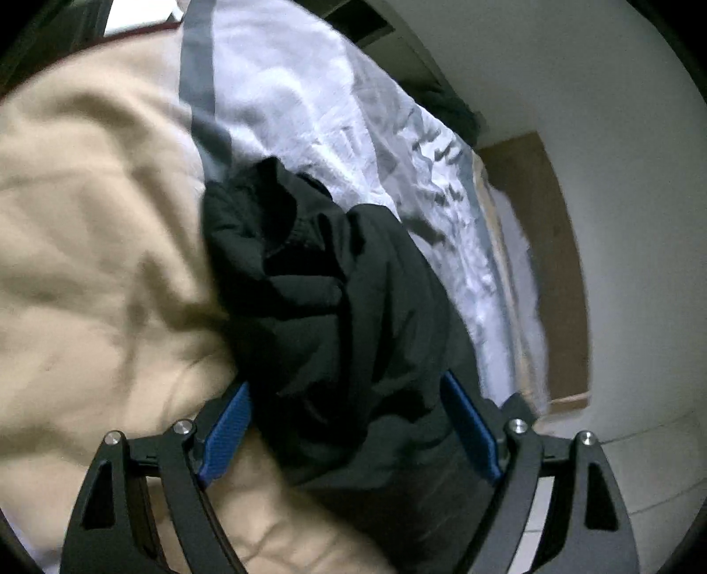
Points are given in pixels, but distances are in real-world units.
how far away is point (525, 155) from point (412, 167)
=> 1.411 m
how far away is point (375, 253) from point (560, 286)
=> 1.717 m
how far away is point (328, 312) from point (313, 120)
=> 0.166 m
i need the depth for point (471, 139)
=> 1.278 m
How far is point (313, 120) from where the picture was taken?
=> 0.184 m
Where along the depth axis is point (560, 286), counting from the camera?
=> 1.290 m
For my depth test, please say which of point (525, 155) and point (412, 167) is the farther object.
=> point (525, 155)
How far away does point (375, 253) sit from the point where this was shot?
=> 0.125 m
